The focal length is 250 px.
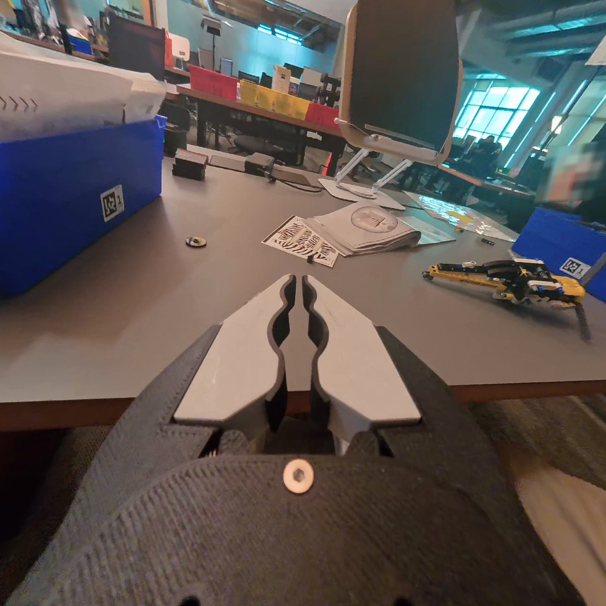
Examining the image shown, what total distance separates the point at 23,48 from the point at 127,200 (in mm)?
129

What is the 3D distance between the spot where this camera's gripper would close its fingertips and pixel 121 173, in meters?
0.26

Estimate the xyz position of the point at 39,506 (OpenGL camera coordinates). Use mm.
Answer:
(-604, -467, -584)

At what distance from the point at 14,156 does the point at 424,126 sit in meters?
0.70

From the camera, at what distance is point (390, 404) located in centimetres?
6.8

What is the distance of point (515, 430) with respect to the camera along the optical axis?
43.35 inches

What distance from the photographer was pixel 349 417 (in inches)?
2.64

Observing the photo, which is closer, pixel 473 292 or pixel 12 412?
pixel 12 412

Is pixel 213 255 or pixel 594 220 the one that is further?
pixel 594 220

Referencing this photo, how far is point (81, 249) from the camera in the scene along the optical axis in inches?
9.67

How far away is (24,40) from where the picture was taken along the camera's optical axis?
2356mm

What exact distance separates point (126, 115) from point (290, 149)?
2430 millimetres

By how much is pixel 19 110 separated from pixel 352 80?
0.52m

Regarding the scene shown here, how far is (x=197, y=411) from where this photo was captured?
0.07 meters

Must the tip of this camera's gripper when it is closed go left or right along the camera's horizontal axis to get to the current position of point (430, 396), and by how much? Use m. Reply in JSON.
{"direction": "right", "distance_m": 0.035}

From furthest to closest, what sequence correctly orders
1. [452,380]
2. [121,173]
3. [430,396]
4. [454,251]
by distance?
[454,251], [121,173], [452,380], [430,396]

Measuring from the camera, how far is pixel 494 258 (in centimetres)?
55.6

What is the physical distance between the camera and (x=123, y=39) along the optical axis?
1.99 meters

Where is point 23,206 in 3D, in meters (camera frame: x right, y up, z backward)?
(-0.191, 0.066, -0.173)

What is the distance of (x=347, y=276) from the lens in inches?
13.29

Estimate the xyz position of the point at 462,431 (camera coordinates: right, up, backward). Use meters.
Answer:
(0.039, -0.031, -0.062)

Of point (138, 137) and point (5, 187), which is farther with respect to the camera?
point (138, 137)

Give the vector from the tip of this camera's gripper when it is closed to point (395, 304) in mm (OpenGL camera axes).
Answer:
(114, -16, -159)

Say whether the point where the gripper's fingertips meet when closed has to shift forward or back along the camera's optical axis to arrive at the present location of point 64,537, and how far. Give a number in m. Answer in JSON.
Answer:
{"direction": "back", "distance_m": 0.107}

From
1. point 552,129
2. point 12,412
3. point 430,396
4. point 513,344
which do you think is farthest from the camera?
point 552,129

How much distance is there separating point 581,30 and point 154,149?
7789 mm

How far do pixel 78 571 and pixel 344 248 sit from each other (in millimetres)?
397
